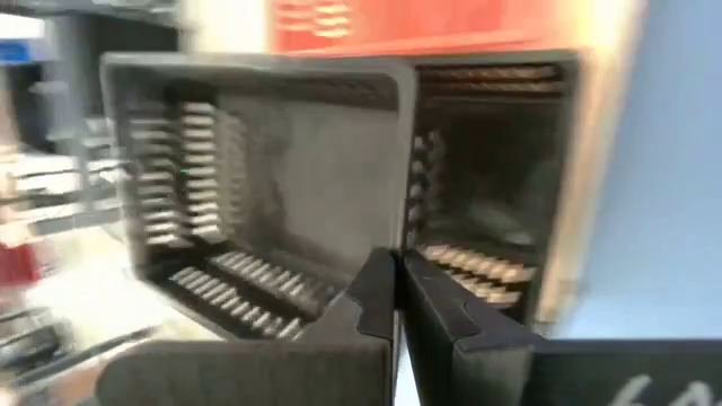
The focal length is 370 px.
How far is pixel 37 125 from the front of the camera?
2550 mm

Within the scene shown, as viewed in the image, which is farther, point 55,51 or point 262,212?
point 55,51

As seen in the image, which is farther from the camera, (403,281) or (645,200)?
(645,200)

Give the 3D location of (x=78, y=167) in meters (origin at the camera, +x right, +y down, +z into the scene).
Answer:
(-1.610, -0.220, 2.036)

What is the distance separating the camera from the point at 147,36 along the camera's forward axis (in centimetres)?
183.8

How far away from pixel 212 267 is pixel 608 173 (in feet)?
0.77

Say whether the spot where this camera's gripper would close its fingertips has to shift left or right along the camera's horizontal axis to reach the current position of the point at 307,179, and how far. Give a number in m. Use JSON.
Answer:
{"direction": "left", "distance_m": 0.042}

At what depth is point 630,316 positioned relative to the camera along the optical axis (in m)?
0.21

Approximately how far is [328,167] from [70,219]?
2466 millimetres

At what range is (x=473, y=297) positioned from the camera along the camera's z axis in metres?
0.07

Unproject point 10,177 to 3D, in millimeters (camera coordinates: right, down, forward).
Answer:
(-1715, -140, 1755)

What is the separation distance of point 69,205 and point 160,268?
2438mm

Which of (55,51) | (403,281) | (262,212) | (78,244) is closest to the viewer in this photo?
(403,281)

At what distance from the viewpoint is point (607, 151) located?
7.88 inches

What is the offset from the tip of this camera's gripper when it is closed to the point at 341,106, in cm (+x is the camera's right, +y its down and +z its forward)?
(-2.2, -6.9, 7.3)

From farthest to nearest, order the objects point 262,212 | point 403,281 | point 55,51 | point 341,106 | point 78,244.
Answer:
point 78,244
point 55,51
point 262,212
point 341,106
point 403,281

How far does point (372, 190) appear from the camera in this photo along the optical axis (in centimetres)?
18.4

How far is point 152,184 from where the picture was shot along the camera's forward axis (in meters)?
0.21

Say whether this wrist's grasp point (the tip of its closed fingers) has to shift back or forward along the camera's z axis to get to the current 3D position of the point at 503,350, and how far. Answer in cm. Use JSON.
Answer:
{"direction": "back", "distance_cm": 6.7}

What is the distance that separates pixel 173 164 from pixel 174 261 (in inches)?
2.30

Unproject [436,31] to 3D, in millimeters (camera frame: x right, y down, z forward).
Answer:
(45, -111, 229)

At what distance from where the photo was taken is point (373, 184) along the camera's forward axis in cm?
18.3

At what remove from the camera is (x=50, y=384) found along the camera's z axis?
7.832 feet

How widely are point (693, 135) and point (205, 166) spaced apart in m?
0.27

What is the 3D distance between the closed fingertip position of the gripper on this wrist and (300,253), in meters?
0.12

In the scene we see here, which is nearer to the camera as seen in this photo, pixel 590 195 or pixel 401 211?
pixel 401 211

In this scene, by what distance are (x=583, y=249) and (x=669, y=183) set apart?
0.181 feet
